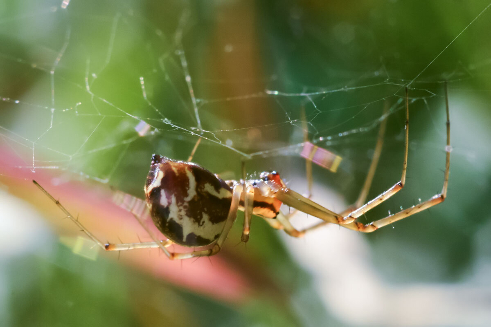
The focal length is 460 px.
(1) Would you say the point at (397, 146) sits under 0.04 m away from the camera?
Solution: yes
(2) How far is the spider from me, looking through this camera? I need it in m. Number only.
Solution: 0.019
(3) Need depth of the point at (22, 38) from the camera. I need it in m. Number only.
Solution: 0.027
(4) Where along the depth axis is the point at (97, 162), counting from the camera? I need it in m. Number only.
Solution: 0.027
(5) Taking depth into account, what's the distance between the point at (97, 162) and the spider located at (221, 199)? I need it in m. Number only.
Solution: 0.011
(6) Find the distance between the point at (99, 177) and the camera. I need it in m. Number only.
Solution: 0.027
